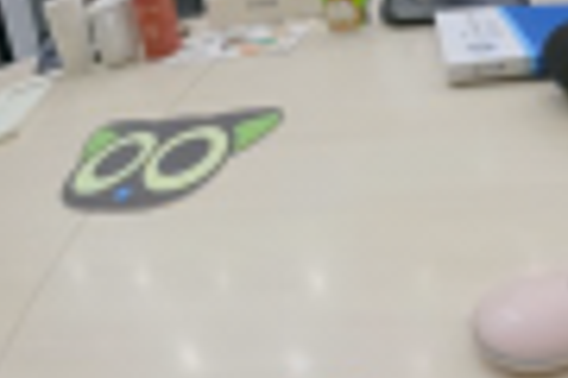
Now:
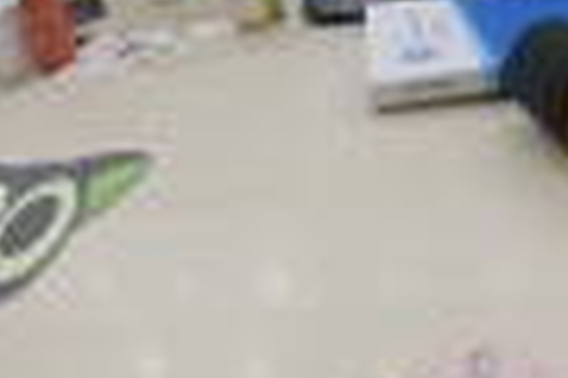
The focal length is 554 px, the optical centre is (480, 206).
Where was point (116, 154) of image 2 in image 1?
[255, 109]
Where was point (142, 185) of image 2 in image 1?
[280, 131]
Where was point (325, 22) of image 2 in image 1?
[399, 24]
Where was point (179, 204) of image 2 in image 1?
[316, 139]
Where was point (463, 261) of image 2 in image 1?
[516, 168]
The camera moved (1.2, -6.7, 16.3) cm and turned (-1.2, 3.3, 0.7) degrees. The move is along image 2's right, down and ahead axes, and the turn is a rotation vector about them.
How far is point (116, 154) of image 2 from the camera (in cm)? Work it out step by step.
Same point in image 1: (255, 109)
Lens distortion: too large to triangulate
Depth by eye ≈ 35.7 cm
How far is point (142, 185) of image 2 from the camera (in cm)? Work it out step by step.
Same point in image 1: (280, 131)
Lens distortion: too large to triangulate
Depth by eye ≈ 32.6 cm
